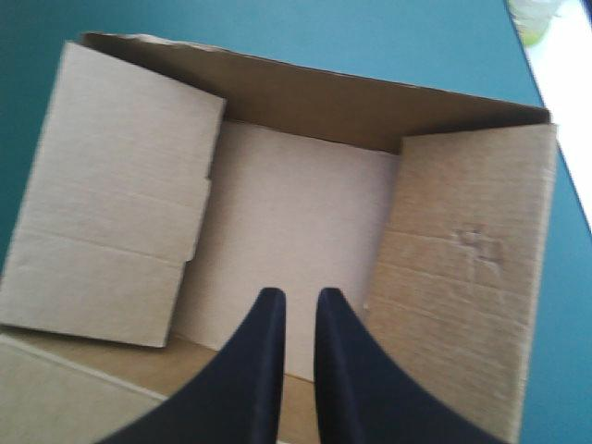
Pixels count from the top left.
Please report the distance between the lens and the spot at 173,385. Report lengths in inches. Leave out the unit.
Answer:
10.4
Find the distance between the spot at 405,414 and the camera. Report lengths in inches. Leave out the unit.
Answer:
2.6
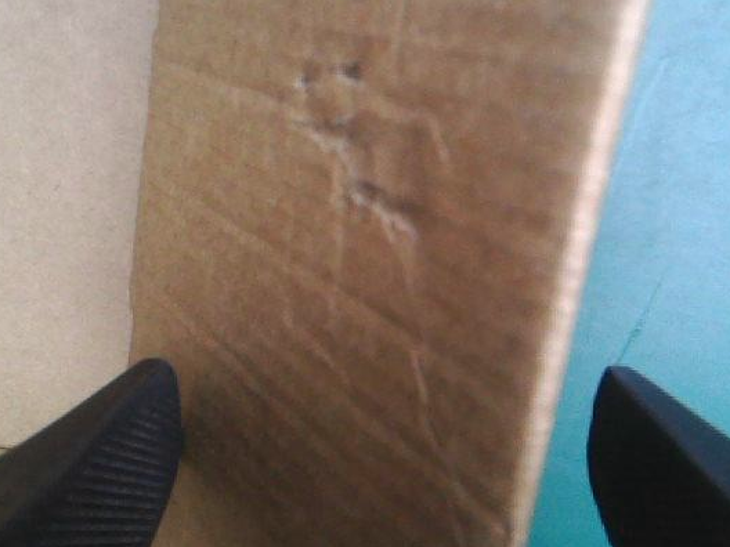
Please report the distance between the lens and the spot at 570,267. Report lengths in inches. Leave out the unit.
Answer:
2.7
Find the distance between the spot at 495,202 and the camera. Report lengths in inches. Leave out the unit.
Answer:
2.9
